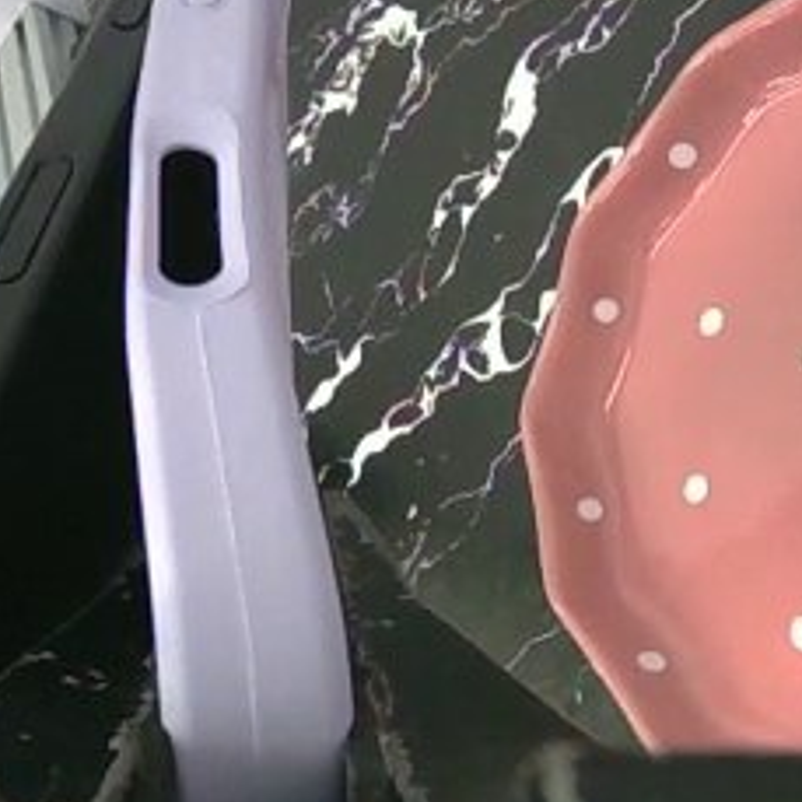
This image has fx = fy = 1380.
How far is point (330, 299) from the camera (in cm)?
46.8
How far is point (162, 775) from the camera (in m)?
0.079
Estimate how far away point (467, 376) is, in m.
0.403
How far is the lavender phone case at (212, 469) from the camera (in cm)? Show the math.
True size ≈ 1.2 cm
Edge pixels: (139, 475), (310, 462)
Size in the image = √((310 - 139)² + (475 - 462)²) = 171 px
Distance from the camera = focal length · true size / size in the image = 1380 · 1.2 / 171 = 9.7 cm
